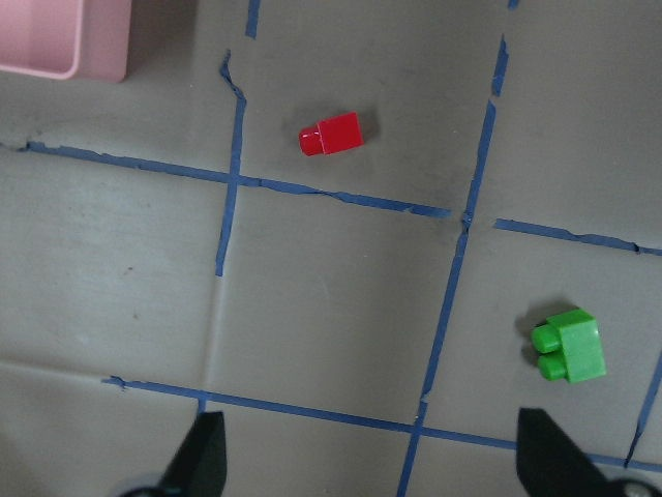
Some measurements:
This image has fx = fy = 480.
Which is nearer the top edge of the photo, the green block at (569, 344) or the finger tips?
The green block at (569, 344) is nearer the top of the photo than the finger tips.
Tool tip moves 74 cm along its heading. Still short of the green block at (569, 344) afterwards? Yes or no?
No
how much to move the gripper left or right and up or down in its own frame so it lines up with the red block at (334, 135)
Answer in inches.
Shift 0.5 in to the left and 5.1 in up.
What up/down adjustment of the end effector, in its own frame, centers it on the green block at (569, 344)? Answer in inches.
It's 2.8 in down in the gripper's frame.
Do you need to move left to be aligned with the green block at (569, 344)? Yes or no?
No
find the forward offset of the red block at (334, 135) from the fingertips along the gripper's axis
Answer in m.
0.293 m in the pointing direction.
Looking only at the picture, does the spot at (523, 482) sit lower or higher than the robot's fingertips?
The spot at (523, 482) is lower in the picture.
